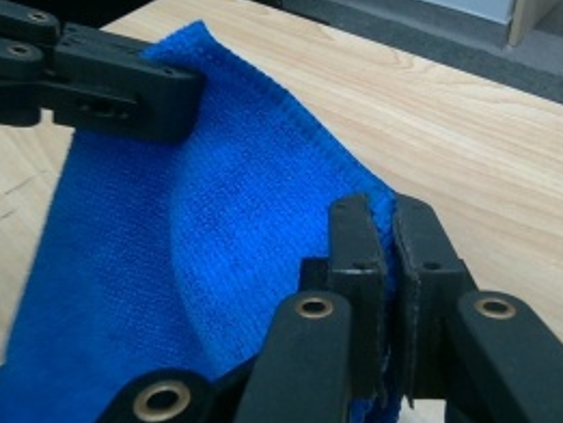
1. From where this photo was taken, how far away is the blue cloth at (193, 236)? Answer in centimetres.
About 14.5 cm from the camera.
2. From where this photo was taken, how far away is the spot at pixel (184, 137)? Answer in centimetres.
About 15.3 cm from the camera.
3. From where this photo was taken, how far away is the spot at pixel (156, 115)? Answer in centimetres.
About 14.3 cm from the camera.
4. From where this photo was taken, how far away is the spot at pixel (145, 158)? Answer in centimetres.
About 15.7 cm from the camera.
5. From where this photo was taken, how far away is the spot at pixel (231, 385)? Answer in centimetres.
About 6.2 cm from the camera.
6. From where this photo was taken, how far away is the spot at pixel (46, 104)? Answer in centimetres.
About 13.2 cm from the camera.
